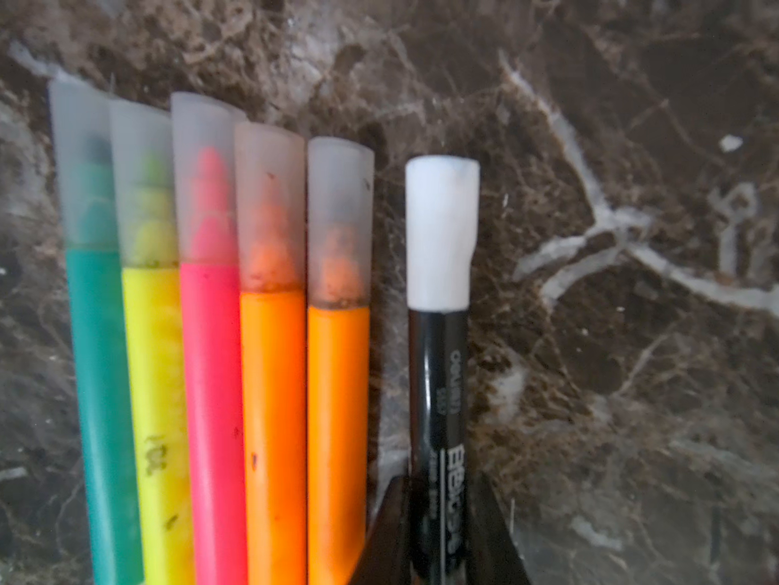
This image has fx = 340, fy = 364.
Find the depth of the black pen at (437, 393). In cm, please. Somewhere near 7.7 cm.
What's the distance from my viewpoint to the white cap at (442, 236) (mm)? Depth: 73 mm.
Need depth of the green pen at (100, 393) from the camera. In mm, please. Estimated at 89 mm.
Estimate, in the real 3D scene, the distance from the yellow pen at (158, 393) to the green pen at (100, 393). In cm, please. ~1.6 cm
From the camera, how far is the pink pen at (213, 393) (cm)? 8.8 cm or so.
